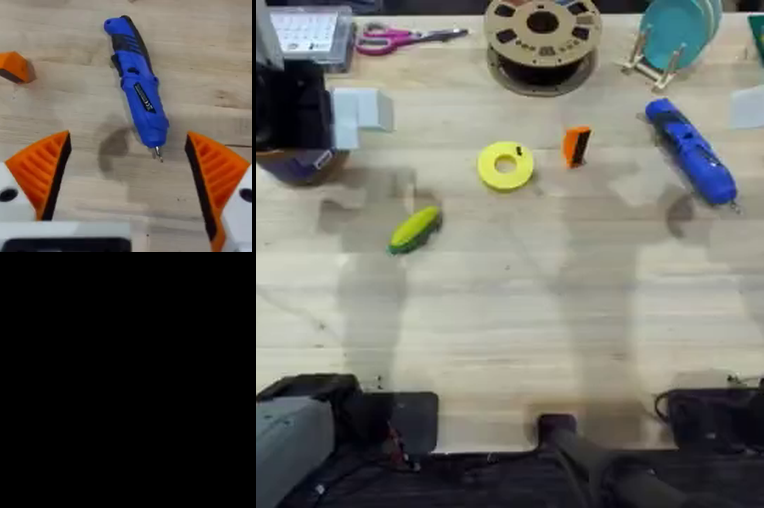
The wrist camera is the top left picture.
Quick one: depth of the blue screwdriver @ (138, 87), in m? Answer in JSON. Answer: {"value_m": 0.364}
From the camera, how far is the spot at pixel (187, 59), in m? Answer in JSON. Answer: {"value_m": 0.409}
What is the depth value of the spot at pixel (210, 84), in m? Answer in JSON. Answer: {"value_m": 0.407}
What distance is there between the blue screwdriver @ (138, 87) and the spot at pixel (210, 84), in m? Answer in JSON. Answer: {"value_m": 0.124}
